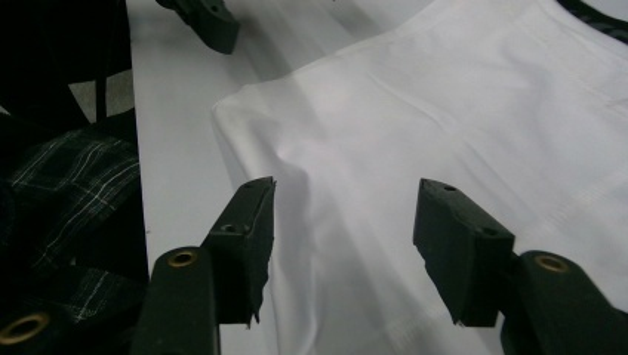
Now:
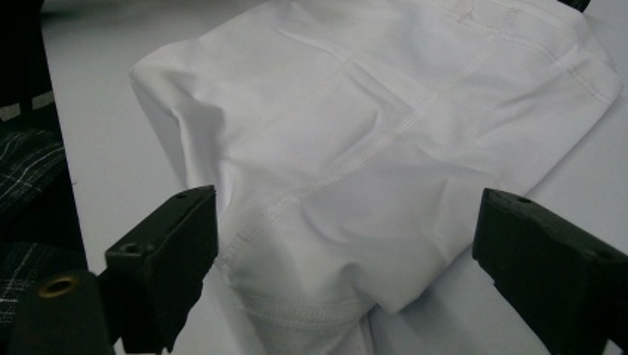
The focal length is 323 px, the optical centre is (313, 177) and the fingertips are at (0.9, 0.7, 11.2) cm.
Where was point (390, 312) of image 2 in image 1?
out of view
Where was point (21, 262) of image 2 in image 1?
[93, 290]
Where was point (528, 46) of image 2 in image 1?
out of view
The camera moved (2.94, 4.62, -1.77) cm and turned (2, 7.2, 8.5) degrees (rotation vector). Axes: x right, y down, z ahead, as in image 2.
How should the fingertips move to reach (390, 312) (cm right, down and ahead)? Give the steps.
Match in image 1: out of view, so can't triangulate
Depth ~ 11.7 cm
Right of the camera = (x - centre x) * depth / focal length = (390 - 313) * 11.7 / 323 = 2.8 cm
Down from the camera = (y - centre y) * depth / focal length = (312 - 177) * 11.7 / 323 = 4.9 cm
From the fingertips = (right, down, depth) - fingertips = (2.8, 4.9, 11.7) - (0.9, 0.7, 11.2) = (1.9, 4.2, 0.5) cm
Between the fingers? no
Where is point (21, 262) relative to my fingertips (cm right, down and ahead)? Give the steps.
Match in image 1: (93, 290)
Lens distortion: small
Without the rotation = (93, 290) rotated by (-2, -7.2, -8.5) degrees = (47, 353)
Parallax in y = 353 - 262 = 91 px
Pixels from centre = 353 - 177 = 176 px
Depth = (focal length * move down - pixels from centre * move ahead) / parallax = (323 * 4.62 - 176 * (-1.77)) / 91 = (1492.26 - (-311.52)) / 91 = 1803.78 / 91 = 19.8 cm
Right of the camera ~ -18.1 cm
Down from the camera ~ 5.3 cm
From the fingertips = (right, down, depth) - fingertips = (-18.1, 5.3, 19.8) - (0.9, 0.7, 11.2) = (-19.0, 4.6, 8.6) cm
Between the fingers? no
